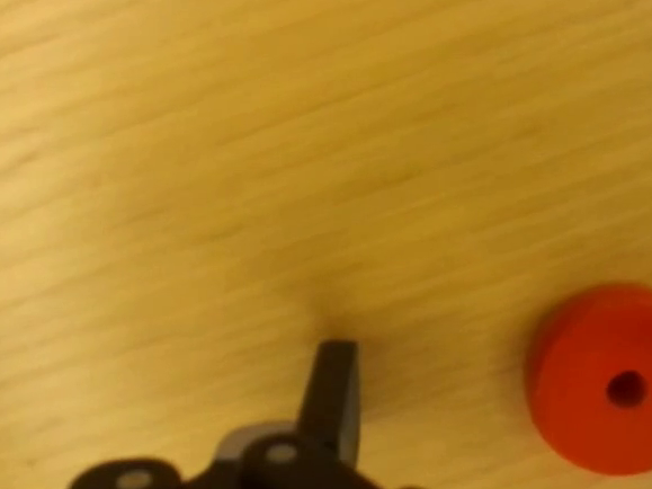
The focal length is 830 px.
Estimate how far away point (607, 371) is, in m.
0.152
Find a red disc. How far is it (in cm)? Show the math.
Position in the image: (626, 378)
Edge pixels: (624, 285), (624, 473)
Size in pixels = 473 − 285 = 188 px
Actual size ≈ 3.6 cm
Distance = focal length × actual size ÷ size in pixels = 830 × 3.6 ÷ 188 = 15.9 cm
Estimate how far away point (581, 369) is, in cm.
15.2
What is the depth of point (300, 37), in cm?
14.4
